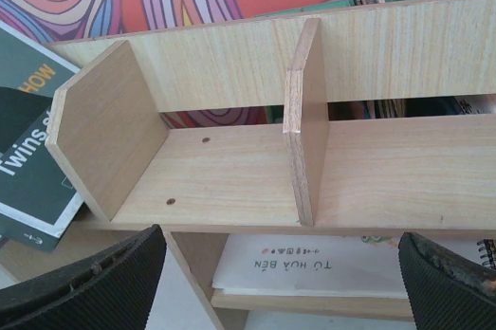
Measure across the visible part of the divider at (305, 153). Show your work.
Real span ≈ 16.4 cm
Endpoints: (305, 21), (305, 226)
Apparent span = 226 − 21 = 205 px
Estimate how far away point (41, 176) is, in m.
0.307
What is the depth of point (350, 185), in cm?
31.5
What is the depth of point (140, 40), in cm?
35.3
